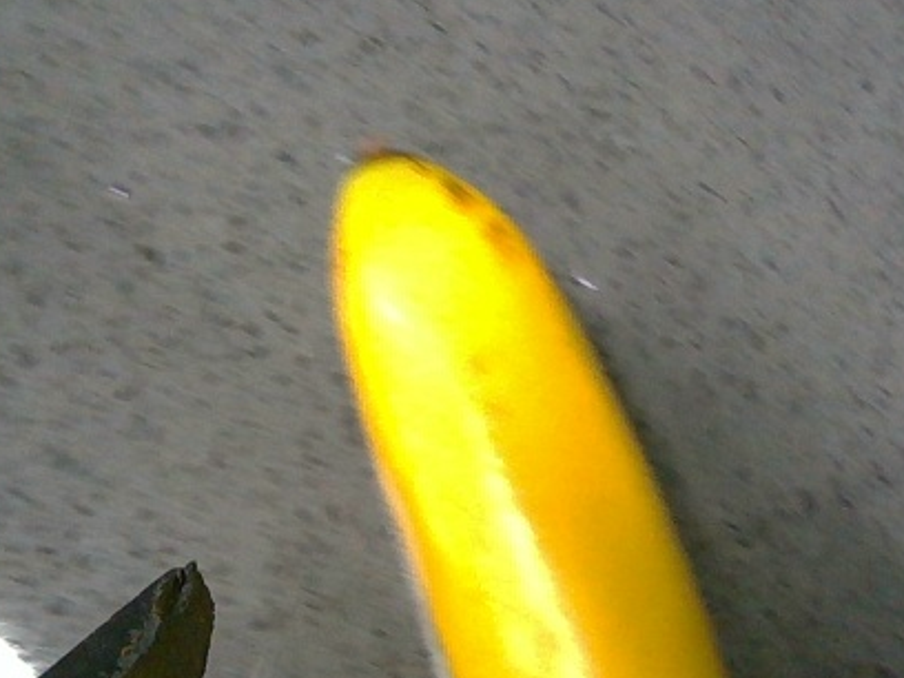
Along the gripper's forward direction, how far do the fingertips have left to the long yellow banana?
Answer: 2.0 centimeters
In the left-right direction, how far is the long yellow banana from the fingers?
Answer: Left: 0.2 centimeters
